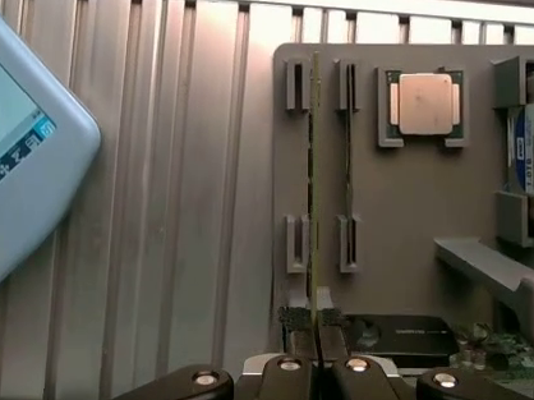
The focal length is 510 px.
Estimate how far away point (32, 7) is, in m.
0.372
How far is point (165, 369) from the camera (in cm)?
36.0
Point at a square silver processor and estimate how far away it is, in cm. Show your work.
Location: (427, 100)
Edge pixels: (392, 104), (459, 104)
Apparent size = 459 - 392 = 67 px
Real size: about 4.7 cm
Depth = focal length * real size / apparent size = 510 * 4.7 / 67 = 35.8 cm
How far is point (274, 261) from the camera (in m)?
0.362
